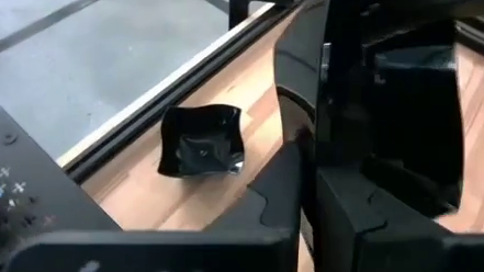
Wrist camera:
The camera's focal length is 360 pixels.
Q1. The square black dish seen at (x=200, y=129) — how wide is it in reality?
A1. 86 millimetres.

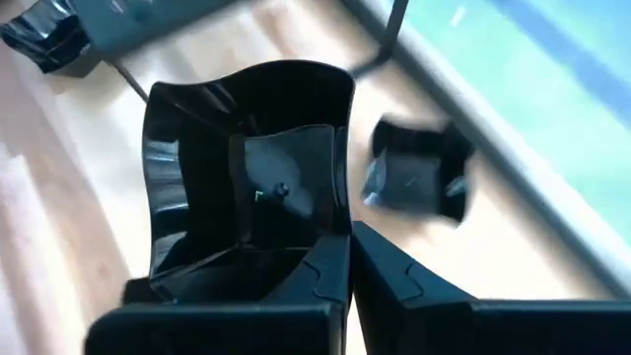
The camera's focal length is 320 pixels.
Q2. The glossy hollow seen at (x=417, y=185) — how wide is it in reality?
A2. 79 millimetres.

